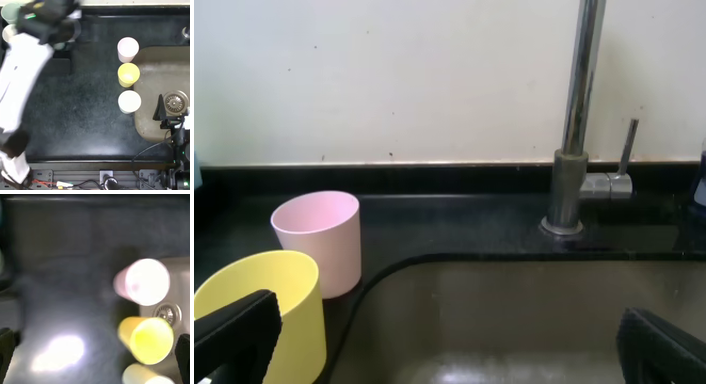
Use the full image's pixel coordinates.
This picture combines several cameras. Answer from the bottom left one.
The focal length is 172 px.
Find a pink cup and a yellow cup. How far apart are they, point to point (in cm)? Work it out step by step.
Pink cup: pixel (142, 282), depth ≈ 30.5 cm
Yellow cup: pixel (147, 339), depth ≈ 32.1 cm
Offset in the image plane ≈ 10.8 cm
Depth offset = 32.1 - 30.5 = 1.6 cm
Total distance = √(offset in the image plane² + depth offset²) = √(10.8² + 1.6²) = 10.9 cm
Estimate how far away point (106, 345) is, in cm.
35.7
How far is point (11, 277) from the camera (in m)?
0.312
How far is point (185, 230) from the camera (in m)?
0.430
